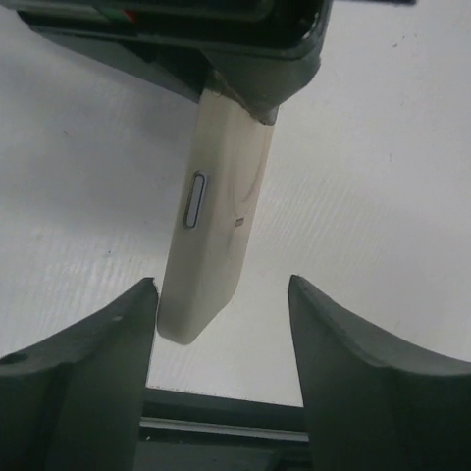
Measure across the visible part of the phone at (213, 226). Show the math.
Physical size ≈ 8.0 cm
Edge pixels: (190, 342), (238, 104)
Size in the image = √((238 − 190)² + (342 − 104)²) = 243 px
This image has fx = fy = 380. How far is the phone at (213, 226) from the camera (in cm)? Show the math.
Depth = focal length × physical size ÷ size in the image = 380 × 8.0 ÷ 243 = 12.5 cm
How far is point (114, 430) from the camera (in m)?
0.093
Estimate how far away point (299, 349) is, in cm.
12.7
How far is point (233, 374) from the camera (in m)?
0.269
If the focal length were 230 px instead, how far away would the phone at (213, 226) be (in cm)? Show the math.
Depth = focal length × physical size ÷ size in the image = 230 × 8.0 ÷ 243 = 7.6 cm
